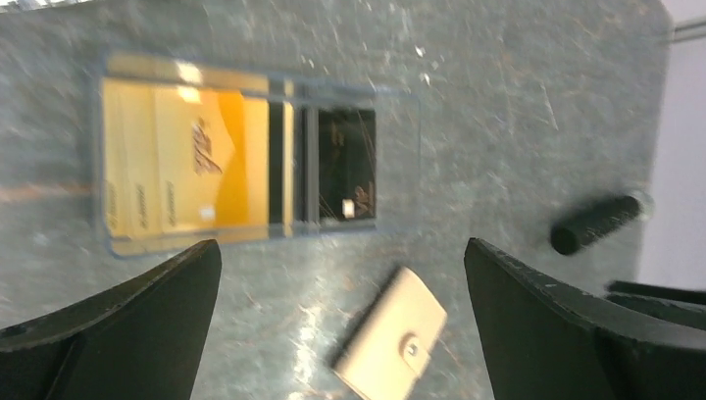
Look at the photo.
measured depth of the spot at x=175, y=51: 25.6 centimeters
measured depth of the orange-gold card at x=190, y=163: 25.2 centimeters
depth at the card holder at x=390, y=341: 35.3 centimeters
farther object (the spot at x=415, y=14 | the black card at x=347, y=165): the spot at x=415, y=14
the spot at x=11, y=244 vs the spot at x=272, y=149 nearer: the spot at x=11, y=244
